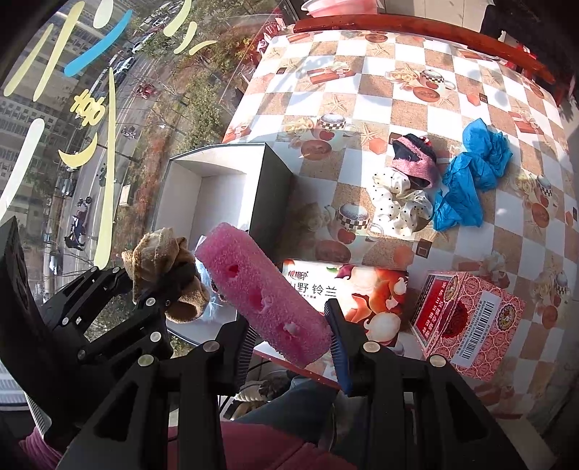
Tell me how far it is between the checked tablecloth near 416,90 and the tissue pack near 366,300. 37.8 cm
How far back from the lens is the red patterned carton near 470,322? 12.3 cm
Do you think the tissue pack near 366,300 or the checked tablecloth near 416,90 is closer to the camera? the tissue pack
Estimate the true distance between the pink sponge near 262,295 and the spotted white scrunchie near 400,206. 23.4 cm
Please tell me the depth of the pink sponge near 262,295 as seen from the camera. 9.7 cm
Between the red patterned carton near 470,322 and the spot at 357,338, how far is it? 11.9 cm
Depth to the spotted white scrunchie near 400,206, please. 25.9 cm
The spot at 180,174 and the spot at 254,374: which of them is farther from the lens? the spot at 254,374
